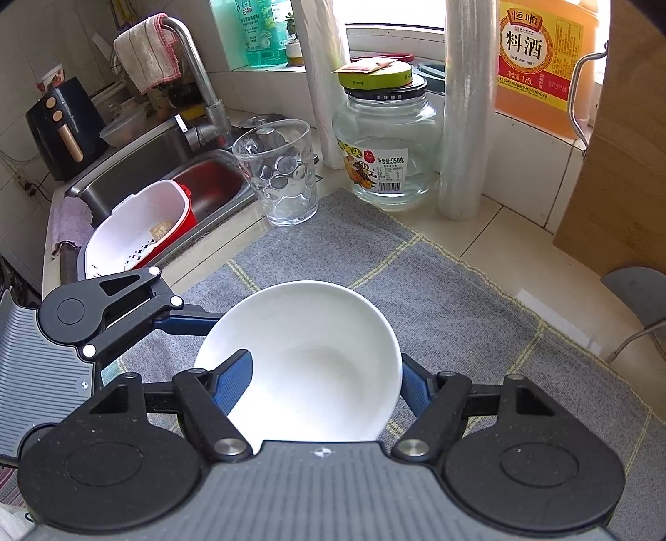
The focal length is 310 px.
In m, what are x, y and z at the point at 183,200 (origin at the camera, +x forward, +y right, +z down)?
(0.417, -0.206, -0.126)

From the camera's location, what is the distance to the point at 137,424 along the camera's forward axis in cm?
5.7

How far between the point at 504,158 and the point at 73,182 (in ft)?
3.356

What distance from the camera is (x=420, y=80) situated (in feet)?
0.786

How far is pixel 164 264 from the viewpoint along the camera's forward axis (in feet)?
1.103

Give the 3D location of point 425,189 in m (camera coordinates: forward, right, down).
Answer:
(0.315, 0.112, -0.104)

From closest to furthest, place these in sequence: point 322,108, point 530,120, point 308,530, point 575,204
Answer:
point 308,530 < point 575,204 < point 530,120 < point 322,108

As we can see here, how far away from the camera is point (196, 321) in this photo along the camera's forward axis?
0.165 m

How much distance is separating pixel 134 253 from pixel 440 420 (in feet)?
1.779

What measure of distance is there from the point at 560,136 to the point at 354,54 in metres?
0.379

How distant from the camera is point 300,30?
0.258 m

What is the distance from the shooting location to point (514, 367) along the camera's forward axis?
0.660 ft

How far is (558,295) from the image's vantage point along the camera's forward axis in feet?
0.748

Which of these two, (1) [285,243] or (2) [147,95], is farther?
(2) [147,95]

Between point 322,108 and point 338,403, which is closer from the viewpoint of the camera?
point 338,403

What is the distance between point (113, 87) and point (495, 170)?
53.53 inches

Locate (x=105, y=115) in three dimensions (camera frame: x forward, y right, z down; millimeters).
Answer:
(741, -740, -578)

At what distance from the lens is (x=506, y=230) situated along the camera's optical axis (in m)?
0.286

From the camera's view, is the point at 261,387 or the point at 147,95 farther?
the point at 147,95

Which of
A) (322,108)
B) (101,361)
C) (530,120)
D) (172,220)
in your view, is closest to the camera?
(101,361)

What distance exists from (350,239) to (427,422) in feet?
0.816

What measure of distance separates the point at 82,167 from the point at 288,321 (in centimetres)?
93.4

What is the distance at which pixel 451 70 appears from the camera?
19.6 centimetres
